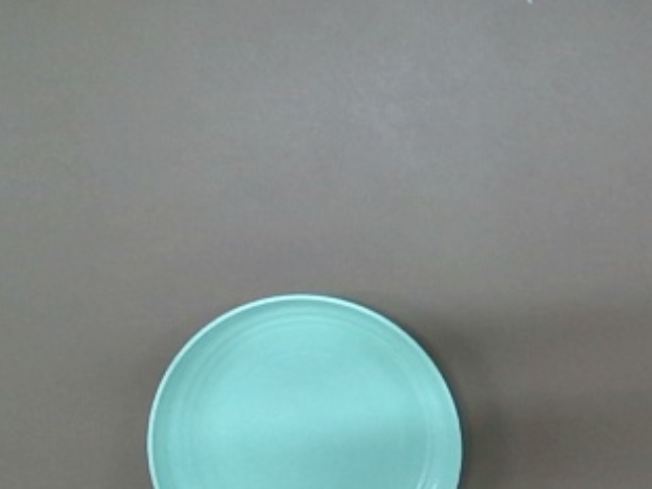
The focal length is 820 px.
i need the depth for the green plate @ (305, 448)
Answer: About 0.528 m from the camera.
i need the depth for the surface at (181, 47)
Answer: About 0.533 m from the camera.
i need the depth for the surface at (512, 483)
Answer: About 0.520 m from the camera.
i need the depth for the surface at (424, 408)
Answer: About 0.514 m from the camera.
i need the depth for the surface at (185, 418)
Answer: About 0.530 m from the camera.
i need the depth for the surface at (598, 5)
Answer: About 0.501 m from the camera.
